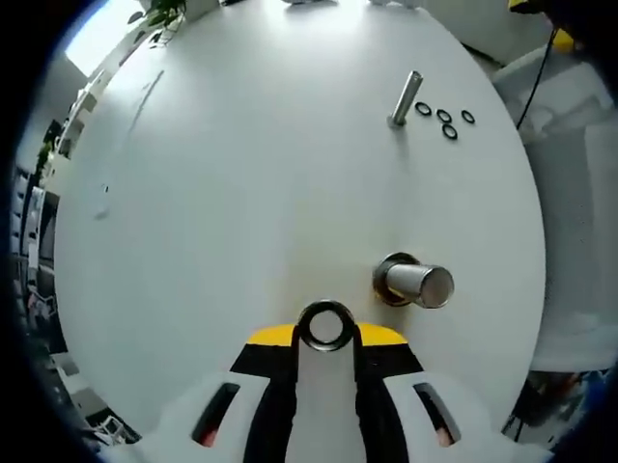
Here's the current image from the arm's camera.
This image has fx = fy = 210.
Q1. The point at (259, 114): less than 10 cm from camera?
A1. no

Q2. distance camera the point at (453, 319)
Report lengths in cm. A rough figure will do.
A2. about 13 cm

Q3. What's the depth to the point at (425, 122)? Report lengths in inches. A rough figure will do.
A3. about 6 in

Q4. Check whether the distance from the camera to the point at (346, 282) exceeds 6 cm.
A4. yes

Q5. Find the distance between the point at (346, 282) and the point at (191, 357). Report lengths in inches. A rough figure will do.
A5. about 6 in

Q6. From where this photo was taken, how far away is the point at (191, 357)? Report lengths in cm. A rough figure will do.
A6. about 13 cm

